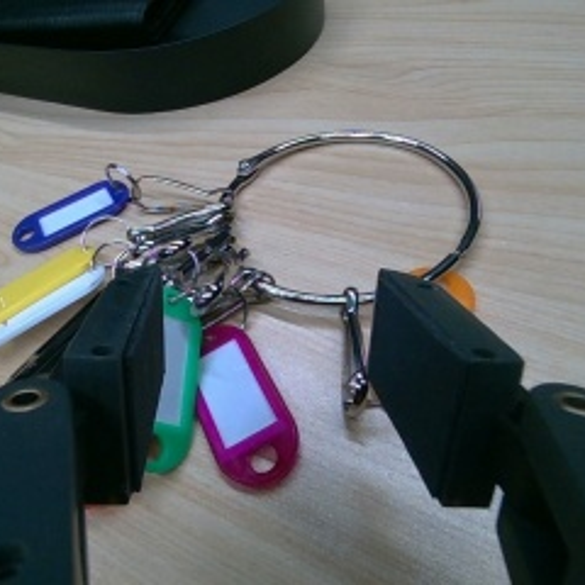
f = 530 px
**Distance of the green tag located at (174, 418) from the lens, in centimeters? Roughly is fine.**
13 centimeters

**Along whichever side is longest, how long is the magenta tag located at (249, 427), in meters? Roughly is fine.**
0.04 meters

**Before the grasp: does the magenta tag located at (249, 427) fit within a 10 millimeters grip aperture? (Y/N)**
N

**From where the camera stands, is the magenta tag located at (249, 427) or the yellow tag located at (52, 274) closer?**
the magenta tag

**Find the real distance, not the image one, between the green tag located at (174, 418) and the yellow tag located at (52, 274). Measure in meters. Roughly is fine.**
0.07 meters

